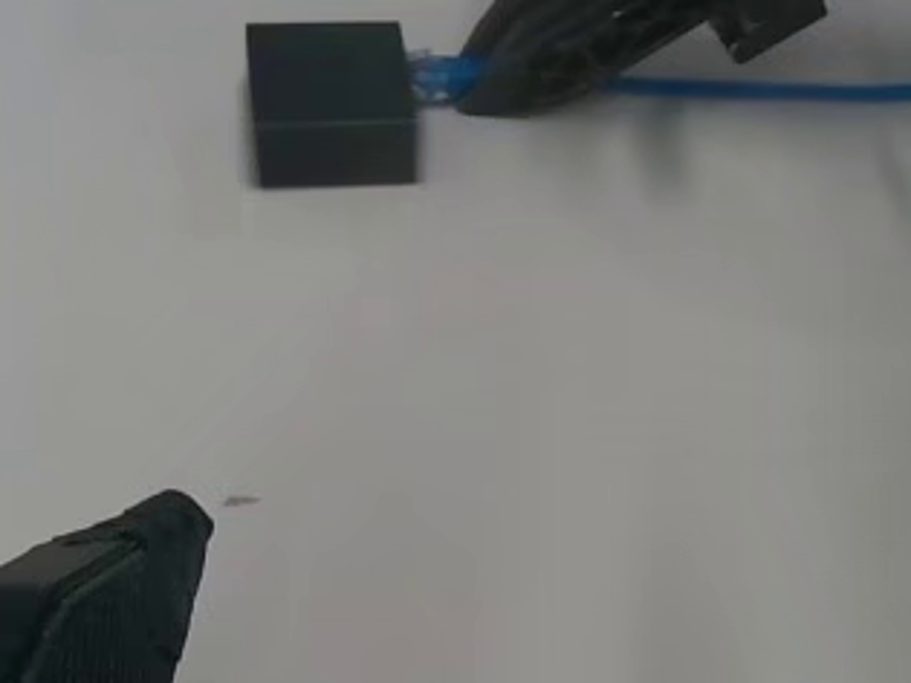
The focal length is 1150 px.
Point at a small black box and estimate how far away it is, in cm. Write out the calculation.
Location: (331, 82)
Endpoints: (253, 105), (415, 105)
Span in pixels = 415 - 253 = 162 px
Actual span: about 4.0 cm
Depth = focal length * actual span / span in pixels = 1150 * 4.0 / 162 = 28.4 cm
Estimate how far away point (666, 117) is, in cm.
31.8
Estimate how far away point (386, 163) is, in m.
0.286
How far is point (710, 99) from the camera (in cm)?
32.6
